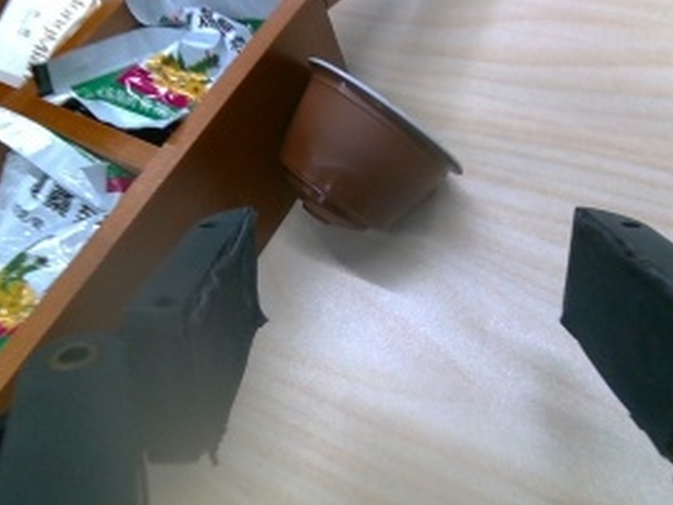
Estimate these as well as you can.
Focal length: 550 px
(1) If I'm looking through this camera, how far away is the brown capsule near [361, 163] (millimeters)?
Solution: About 141 mm from the camera.
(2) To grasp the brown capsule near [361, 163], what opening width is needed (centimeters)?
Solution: I'd say 4.2 cm.
